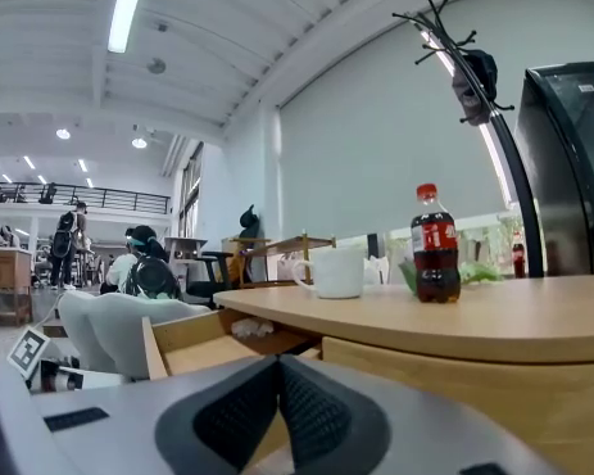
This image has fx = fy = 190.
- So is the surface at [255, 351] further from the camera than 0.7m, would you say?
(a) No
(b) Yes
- a
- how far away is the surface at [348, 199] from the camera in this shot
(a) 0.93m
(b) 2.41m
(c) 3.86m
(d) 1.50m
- d
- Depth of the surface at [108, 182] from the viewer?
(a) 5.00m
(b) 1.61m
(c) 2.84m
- a
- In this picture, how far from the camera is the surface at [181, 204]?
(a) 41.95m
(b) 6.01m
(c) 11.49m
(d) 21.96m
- b
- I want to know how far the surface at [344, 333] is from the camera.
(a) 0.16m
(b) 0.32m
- a
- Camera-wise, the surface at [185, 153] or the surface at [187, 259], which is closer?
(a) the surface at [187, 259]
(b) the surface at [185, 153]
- a
